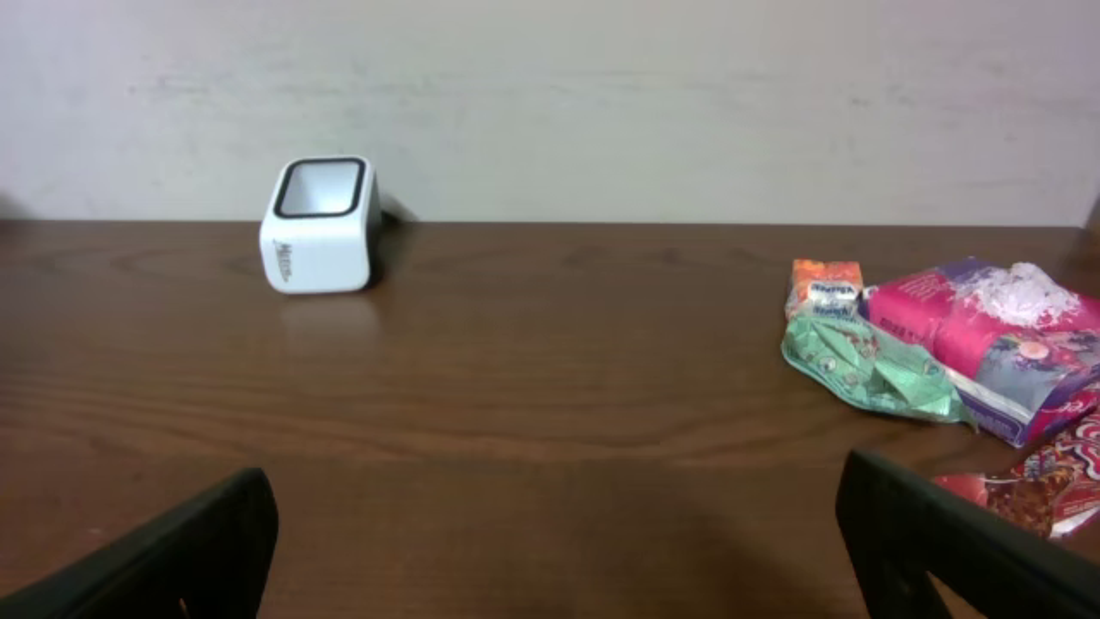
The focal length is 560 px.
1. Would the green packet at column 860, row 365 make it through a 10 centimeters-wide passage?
yes
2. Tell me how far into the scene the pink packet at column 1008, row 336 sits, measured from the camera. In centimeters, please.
About 33 centimeters.
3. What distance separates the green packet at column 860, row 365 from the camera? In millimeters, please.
Around 352 millimeters.
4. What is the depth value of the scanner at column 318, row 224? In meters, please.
Looks like 0.47 meters.
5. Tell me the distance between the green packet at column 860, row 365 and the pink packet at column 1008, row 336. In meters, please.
They're about 0.08 meters apart.
